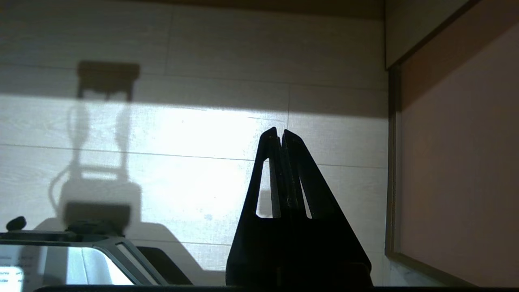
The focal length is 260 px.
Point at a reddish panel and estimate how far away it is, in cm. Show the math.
Pixel: (458, 162)
Endpoints: (456, 20), (456, 276)
Size in pixels = 276 − 20 = 256 px
Physical size ≈ 43.3 cm
Depth = focal length × physical size / size in pixels = 260 × 43.3 / 256 = 44.0 cm
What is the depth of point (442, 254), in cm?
45.5
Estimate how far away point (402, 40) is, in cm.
59.2
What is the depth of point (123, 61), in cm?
64.5
